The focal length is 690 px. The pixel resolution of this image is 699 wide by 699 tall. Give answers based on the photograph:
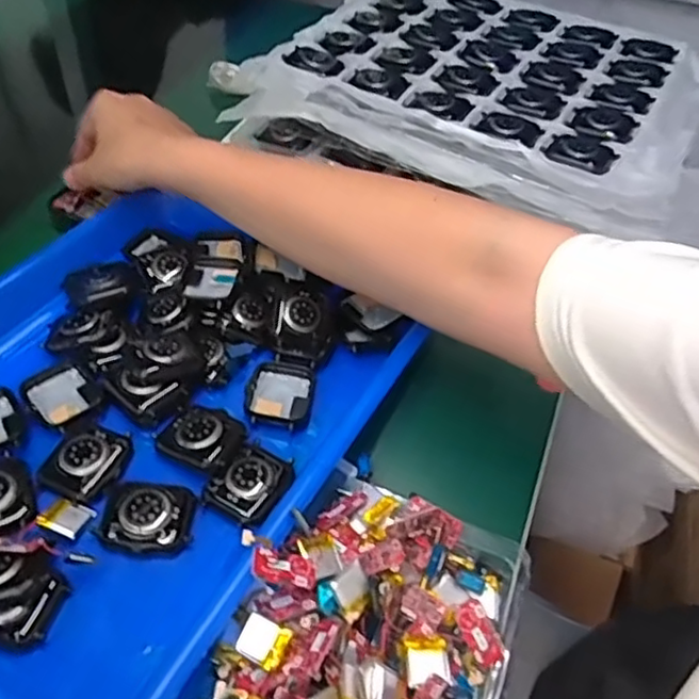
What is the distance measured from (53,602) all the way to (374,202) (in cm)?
25.0

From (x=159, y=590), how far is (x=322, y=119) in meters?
0.334

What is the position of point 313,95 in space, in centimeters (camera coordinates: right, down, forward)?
(-2.6, -18.5, 49.9)

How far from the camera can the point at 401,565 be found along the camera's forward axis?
1.052 ft

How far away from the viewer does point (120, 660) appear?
29.0 centimetres

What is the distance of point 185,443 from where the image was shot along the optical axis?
353 mm

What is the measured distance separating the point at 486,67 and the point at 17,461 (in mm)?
423

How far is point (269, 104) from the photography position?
51.0 cm

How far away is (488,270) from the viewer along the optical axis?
343 millimetres

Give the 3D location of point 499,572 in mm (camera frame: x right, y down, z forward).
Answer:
(75, 112, 347)

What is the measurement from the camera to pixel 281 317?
412 millimetres

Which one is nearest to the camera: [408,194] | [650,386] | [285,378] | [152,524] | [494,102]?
[650,386]

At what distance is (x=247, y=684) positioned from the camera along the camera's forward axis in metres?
0.290

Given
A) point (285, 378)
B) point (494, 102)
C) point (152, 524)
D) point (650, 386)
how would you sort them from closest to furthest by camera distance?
point (650, 386), point (152, 524), point (285, 378), point (494, 102)

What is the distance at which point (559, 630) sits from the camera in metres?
0.546

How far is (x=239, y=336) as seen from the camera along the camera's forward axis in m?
0.414

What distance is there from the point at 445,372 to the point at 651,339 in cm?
19.2

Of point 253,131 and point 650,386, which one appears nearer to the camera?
point 650,386

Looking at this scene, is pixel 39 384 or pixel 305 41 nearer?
pixel 39 384

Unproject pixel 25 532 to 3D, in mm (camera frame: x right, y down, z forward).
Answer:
(-151, 85, 315)

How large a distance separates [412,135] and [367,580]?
0.304m

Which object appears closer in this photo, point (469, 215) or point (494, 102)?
point (469, 215)

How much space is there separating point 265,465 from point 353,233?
0.132 m
